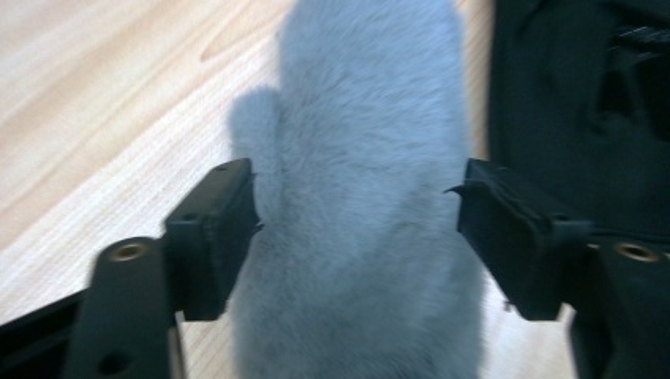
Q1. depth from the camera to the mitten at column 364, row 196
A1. ~12.0 cm

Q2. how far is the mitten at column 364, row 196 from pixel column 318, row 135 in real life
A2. ~3.1 cm

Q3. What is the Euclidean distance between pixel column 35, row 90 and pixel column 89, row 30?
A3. ~3.8 cm

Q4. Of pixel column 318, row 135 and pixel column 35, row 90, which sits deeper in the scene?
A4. pixel column 35, row 90

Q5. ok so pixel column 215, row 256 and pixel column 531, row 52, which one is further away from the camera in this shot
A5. pixel column 531, row 52

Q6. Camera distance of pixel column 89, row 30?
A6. ~16.5 cm

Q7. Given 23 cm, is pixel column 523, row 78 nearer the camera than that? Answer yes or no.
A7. yes

